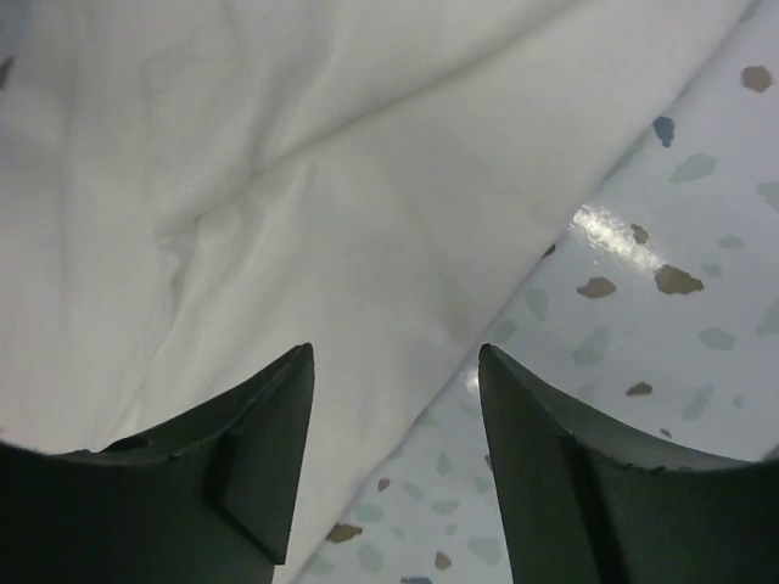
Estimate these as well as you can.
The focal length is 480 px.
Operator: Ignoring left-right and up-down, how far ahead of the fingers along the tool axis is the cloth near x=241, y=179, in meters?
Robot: Around 0.082 m.
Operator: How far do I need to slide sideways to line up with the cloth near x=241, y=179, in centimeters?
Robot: Left: 6.4 cm.
